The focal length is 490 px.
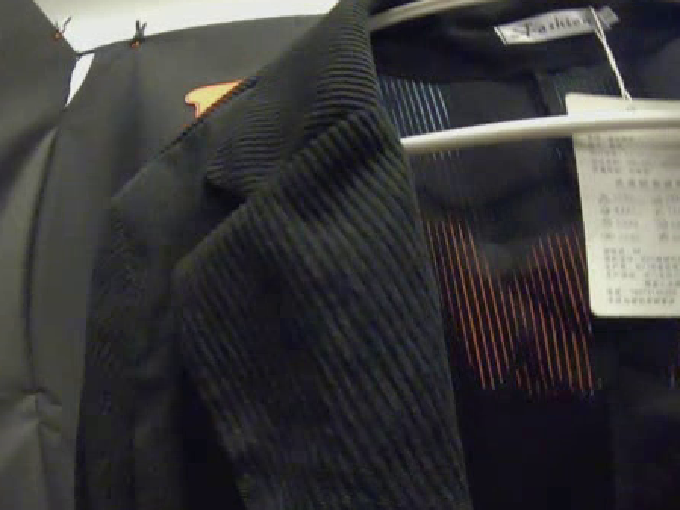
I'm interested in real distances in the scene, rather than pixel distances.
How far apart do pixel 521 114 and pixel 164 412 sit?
0.170 metres

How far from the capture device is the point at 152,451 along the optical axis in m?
0.139

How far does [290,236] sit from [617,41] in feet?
0.496

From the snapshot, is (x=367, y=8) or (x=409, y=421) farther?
(x=367, y=8)

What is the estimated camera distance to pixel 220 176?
0.172m

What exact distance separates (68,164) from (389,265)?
1031 mm

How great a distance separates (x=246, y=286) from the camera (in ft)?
0.458

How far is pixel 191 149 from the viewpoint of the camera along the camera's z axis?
0.200 metres

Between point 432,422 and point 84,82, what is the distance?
1.259 m

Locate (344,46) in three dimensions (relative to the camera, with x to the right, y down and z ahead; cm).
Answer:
(0.0, -8.9, 16.4)

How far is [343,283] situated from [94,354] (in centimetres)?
11.4

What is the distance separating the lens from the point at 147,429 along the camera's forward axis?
5.68 inches

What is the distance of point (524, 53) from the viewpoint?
0.172m

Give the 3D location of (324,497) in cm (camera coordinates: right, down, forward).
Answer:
(-0.5, 6.6, 10.4)

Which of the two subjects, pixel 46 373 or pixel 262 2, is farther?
pixel 262 2

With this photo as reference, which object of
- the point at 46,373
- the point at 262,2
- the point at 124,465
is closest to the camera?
the point at 124,465

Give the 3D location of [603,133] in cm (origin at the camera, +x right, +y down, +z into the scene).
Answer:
(7.8, -4.7, 13.0)

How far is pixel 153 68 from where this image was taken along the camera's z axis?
102.2 cm

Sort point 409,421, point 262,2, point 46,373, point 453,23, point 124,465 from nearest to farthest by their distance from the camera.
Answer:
point 409,421, point 124,465, point 453,23, point 46,373, point 262,2

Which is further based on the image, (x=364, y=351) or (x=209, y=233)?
(x=209, y=233)

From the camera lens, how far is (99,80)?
3.349 feet

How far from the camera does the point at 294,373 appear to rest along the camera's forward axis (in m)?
0.122

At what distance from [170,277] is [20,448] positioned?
786mm
